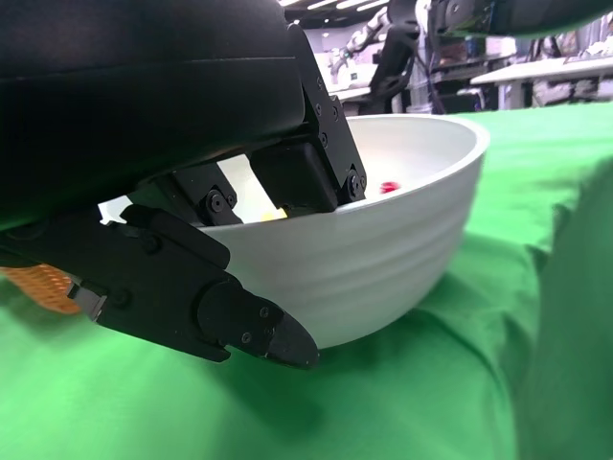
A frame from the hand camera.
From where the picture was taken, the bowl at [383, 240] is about 15.2 cm away.
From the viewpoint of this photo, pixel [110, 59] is 6.4 cm away.
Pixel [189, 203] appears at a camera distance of 15.2 cm.
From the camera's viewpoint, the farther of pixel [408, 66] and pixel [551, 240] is pixel [408, 66].
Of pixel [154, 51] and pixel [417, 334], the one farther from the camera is pixel [417, 334].
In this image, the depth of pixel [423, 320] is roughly 21.0 cm.
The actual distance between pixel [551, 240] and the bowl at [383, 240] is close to 18.6 cm.
